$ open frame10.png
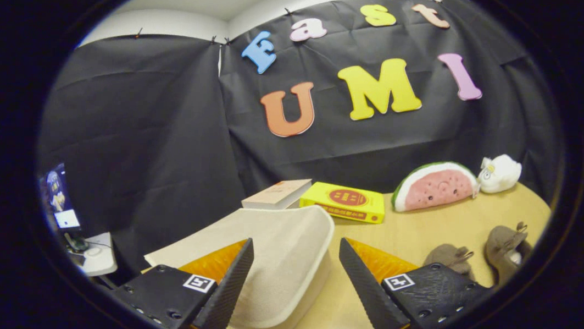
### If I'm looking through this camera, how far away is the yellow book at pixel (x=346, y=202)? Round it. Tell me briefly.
Somewhere near 20 inches.

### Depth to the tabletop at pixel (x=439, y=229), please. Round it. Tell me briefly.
It's 12 inches away.

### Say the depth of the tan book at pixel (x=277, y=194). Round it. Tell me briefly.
It's about 24 inches away.

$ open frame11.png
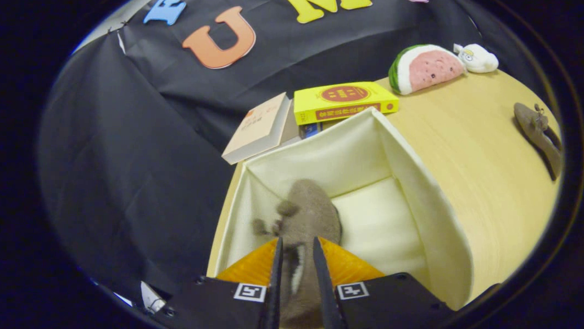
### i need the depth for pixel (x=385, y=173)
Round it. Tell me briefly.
10 inches, roughly.

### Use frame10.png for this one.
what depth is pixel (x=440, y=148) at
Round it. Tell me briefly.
Pixel (x=440, y=148) sits about 24 inches away.

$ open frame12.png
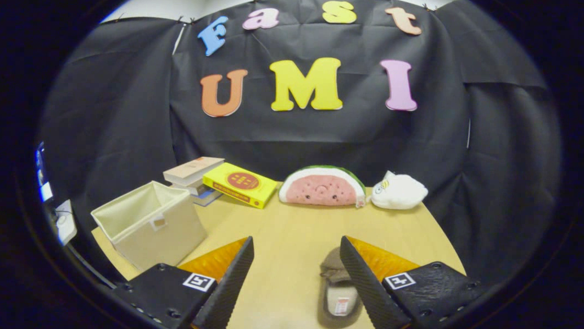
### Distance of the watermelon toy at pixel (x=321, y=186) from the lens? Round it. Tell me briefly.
23 inches or so.

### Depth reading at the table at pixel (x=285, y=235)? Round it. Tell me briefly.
Roughly 18 inches.

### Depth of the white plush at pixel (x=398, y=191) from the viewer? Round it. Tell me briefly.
Estimated at 19 inches.

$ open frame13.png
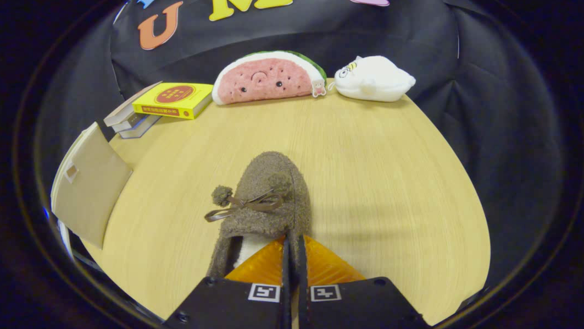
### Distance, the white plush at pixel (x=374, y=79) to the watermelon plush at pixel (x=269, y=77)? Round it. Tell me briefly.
Around 10 inches.

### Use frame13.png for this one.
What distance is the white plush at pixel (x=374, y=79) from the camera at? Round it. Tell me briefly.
About 12 inches from the camera.

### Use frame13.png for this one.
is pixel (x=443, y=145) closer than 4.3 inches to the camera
No.

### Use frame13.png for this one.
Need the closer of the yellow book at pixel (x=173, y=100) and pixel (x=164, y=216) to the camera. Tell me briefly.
Going with pixel (x=164, y=216).

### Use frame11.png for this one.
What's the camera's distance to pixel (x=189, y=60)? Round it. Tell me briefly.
Close to 23 inches.

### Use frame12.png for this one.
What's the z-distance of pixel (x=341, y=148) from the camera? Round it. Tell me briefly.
I'd estimate 33 inches.

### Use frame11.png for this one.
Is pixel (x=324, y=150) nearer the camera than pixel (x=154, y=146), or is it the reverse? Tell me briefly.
Pretty sure it's pixel (x=324, y=150).

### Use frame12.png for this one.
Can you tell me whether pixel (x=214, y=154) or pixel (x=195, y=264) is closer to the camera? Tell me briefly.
Should be pixel (x=195, y=264).

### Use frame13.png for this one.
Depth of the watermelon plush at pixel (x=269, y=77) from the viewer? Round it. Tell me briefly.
I'd estimate 15 inches.

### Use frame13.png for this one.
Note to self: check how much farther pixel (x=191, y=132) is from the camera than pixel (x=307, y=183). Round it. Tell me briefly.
6 inches, approximately.

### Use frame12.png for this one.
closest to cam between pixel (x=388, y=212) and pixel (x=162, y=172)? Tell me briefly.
Pixel (x=388, y=212) sits closer.

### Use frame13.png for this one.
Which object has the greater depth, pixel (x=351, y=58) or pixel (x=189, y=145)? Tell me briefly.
Pixel (x=351, y=58) is further.

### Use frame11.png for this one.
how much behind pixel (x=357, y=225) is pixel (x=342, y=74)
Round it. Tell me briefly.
16 inches.

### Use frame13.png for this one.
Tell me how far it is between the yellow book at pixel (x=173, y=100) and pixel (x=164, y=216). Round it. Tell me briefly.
16 inches

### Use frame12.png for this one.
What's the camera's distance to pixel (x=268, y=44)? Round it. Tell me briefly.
It's about 29 inches away.

